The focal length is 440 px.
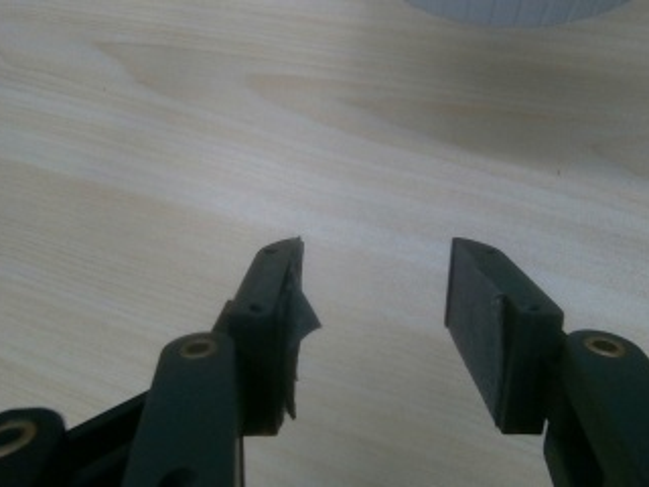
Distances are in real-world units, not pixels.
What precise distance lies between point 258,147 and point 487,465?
0.487 ft

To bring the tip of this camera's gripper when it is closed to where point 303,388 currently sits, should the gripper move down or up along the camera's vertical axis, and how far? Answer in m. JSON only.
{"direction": "down", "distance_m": 0.044}

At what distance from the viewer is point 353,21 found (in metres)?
0.198

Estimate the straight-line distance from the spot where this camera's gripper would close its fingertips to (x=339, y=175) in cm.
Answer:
7.7

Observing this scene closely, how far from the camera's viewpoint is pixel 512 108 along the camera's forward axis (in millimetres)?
175

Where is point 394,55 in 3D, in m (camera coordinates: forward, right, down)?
(0.190, 0.030, -0.081)

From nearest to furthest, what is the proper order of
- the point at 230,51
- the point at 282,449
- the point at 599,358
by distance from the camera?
the point at 599,358
the point at 282,449
the point at 230,51

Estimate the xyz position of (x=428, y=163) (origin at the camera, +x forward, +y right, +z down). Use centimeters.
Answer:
(17.5, 4.2, -3.2)

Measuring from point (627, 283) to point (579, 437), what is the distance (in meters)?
0.113

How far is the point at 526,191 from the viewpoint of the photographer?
0.166 meters

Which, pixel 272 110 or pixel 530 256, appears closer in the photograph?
pixel 530 256

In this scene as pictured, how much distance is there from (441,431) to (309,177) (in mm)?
107

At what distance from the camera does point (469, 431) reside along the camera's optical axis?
0.484 feet

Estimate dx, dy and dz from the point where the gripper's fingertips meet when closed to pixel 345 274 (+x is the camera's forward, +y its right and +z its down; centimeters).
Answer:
(5.7, -0.3, 0.3)

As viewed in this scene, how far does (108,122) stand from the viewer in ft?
0.672

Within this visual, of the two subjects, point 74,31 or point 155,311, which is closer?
point 155,311

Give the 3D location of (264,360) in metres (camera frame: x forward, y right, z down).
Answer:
(0.075, -0.010, 0.020)

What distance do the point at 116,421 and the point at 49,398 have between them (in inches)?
5.41

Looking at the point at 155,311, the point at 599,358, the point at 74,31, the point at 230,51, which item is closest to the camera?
the point at 599,358

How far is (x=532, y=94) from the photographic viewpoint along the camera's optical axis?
17.5cm

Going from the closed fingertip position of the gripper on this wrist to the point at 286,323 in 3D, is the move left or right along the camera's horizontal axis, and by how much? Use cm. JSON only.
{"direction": "left", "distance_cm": 1.9}

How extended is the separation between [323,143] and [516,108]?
79 mm

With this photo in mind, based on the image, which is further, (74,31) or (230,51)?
(74,31)

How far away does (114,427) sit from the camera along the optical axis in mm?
65

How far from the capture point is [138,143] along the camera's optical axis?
0.653 ft

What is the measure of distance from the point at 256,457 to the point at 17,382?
0.104 meters

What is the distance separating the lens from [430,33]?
0.190 metres
